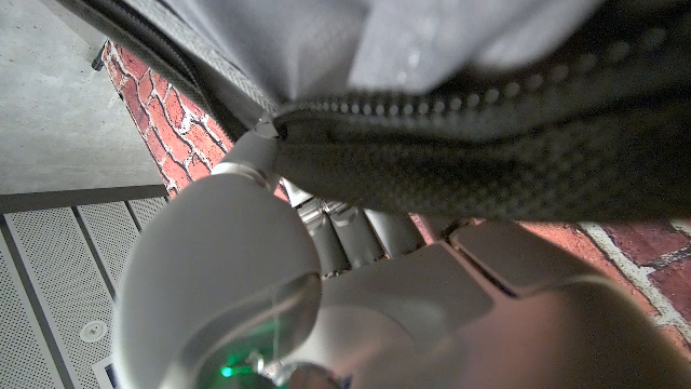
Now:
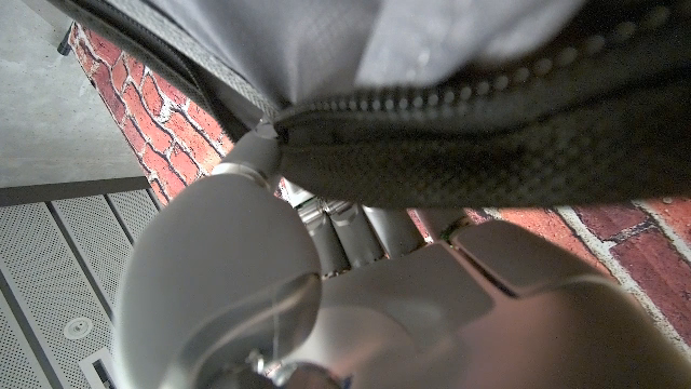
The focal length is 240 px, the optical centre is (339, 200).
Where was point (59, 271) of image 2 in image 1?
[80, 275]
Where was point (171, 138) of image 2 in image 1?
[190, 149]
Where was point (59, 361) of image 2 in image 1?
[74, 363]
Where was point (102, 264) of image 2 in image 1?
[119, 268]
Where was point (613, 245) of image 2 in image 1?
[652, 271]
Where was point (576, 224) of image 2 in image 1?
[607, 246]
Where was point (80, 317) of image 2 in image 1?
[96, 320]
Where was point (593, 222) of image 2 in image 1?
[627, 245]
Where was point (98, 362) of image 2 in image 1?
[110, 366]
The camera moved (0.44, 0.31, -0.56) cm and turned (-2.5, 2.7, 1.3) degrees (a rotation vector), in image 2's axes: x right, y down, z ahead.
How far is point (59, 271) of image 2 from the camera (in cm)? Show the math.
In image 1: (80, 275)
Lens distortion: small
Without the rotation = (80, 275) rotated by (2.5, -2.7, -1.3) degrees = (60, 274)
Parallax in y = 274 − 271 = 3 px, too small to triangulate
Estimated depth ≈ 94.1 cm
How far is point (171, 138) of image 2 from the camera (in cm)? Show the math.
In image 1: (190, 149)
Lens distortion: small
Without the rotation = (190, 149) rotated by (2.5, -2.7, -1.3) degrees = (171, 140)
Parallax in y = 140 − 138 = 2 px, too small to triangulate
Estimated depth ≈ 57.9 cm
